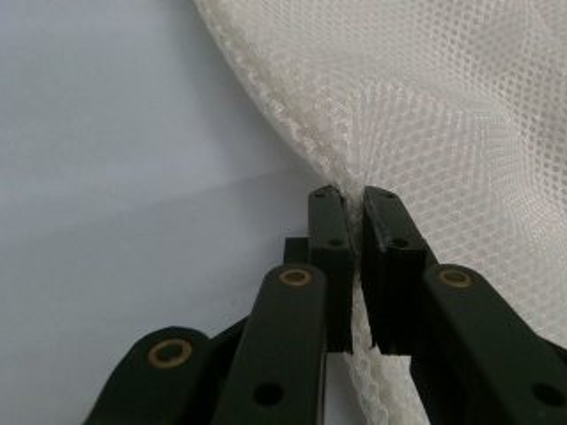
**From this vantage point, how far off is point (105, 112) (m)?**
0.130 metres

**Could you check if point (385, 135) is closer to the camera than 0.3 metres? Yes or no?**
Yes

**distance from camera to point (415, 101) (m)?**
0.154 metres

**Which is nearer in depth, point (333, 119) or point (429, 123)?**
Point (333, 119)

